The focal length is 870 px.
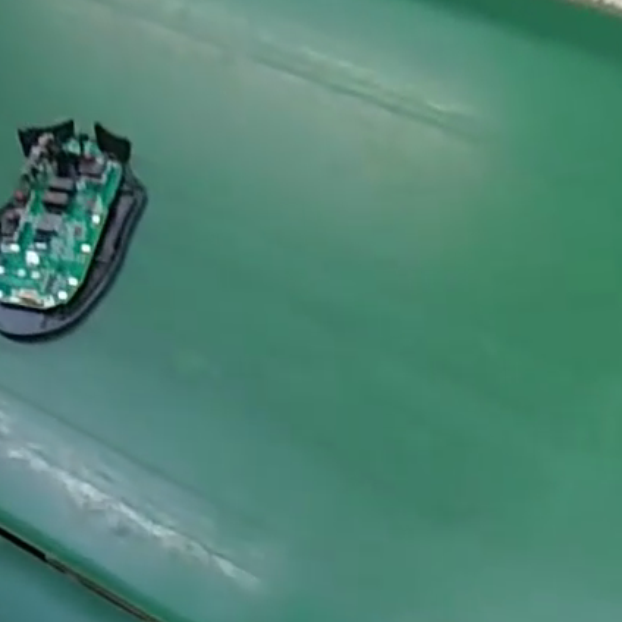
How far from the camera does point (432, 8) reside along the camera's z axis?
502 millimetres

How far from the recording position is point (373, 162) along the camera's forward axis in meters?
0.450

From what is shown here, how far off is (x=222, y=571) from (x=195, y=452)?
5.3 centimetres

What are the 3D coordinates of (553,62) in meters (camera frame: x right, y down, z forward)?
(0.129, -0.133, 0.482)

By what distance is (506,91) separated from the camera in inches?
18.65

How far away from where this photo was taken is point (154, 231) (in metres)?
0.428

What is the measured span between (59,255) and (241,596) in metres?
0.182

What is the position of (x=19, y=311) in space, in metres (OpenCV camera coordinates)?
(-0.137, 0.001, 0.402)

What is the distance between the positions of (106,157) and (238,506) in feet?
0.627

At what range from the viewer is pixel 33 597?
343 mm

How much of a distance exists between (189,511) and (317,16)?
0.291 metres

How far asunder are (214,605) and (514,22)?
35.0 centimetres

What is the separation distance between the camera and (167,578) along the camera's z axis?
13.63 inches

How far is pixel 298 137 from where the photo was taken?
0.457 m

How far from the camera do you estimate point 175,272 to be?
41.6cm

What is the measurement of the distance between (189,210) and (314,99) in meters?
0.094

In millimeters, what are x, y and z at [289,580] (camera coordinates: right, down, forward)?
(-9, 109, 349)

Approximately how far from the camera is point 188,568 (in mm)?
348
